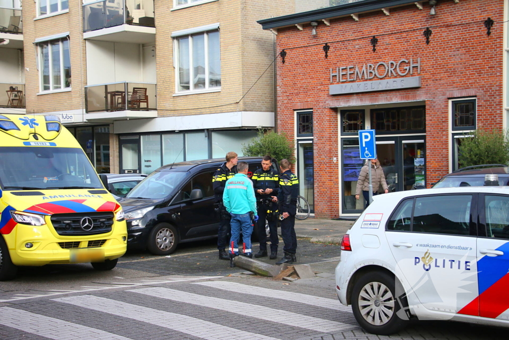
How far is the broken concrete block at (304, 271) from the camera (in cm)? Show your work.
Endpoints: (293, 265), (315, 276)
Actual size: about 38.6 cm
Size in pixels = sqrt((315 - 293)^2 + (276 - 265)^2) = 25 px
Focal length: about 570 px
Distance = focal length * actual size / size in pixels = 570 * 38.6 / 25 = 880.1 cm
